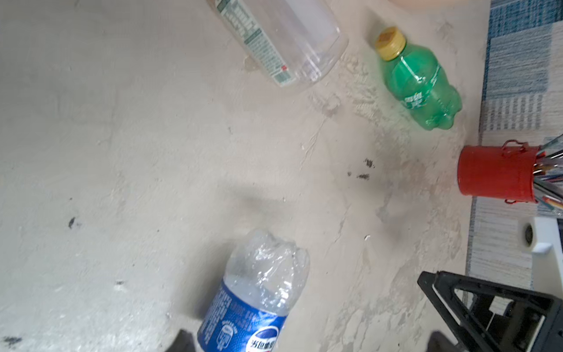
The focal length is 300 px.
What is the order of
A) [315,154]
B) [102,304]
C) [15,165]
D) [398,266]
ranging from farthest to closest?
[398,266], [315,154], [102,304], [15,165]

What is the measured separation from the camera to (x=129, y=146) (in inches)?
8.21

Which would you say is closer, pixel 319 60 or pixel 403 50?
pixel 319 60

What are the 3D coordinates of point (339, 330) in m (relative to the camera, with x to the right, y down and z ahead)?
(0.070, 0.172, 0.345)

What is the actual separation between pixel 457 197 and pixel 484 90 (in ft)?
0.898

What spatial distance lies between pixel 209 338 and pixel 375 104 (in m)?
0.296

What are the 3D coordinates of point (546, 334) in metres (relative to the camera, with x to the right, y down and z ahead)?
(0.195, 0.109, 0.197)

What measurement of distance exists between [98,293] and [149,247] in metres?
0.037

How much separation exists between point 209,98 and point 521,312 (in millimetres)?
286

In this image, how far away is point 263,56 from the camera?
0.230 m

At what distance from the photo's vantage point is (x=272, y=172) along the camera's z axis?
27.7cm

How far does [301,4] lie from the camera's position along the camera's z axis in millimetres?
208

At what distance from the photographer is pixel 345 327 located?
0.352 meters

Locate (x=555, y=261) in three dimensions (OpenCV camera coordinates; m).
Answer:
(0.236, 0.068, 0.230)

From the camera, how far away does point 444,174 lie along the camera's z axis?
0.489 m

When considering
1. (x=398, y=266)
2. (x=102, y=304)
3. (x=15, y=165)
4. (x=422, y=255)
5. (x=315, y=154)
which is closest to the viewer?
(x=15, y=165)

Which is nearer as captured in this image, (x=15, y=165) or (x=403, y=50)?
(x=15, y=165)

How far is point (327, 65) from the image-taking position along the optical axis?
0.733ft

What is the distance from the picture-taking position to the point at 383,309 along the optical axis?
0.398 metres

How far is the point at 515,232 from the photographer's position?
54.7 cm

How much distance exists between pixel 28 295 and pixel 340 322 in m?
0.286

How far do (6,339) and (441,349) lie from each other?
0.224 metres

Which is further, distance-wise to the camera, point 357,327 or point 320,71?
point 357,327
